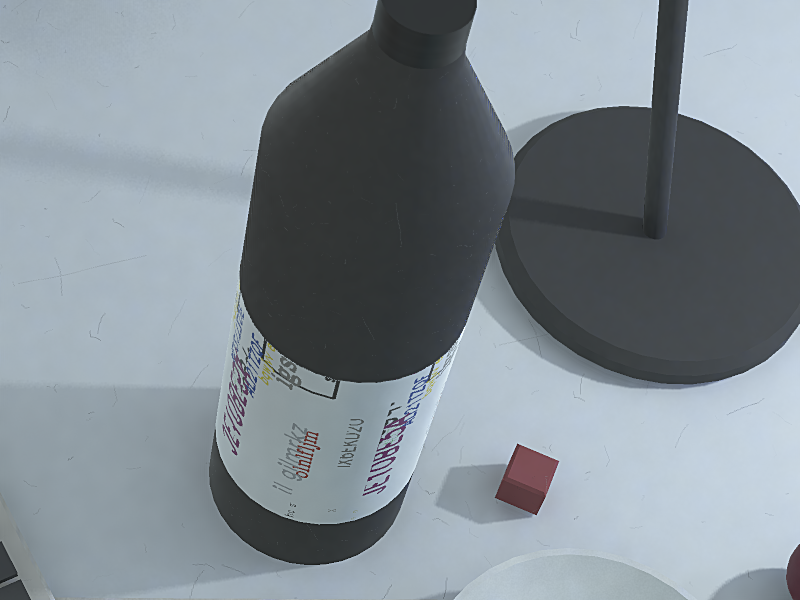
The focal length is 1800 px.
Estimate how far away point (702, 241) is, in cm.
89.0
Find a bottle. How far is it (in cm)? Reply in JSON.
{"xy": [356, 282], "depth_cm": 60.0}
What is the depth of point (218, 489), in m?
0.78
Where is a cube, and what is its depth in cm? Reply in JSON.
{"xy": [527, 479], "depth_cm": 79.7}
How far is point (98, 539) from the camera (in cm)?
77.0
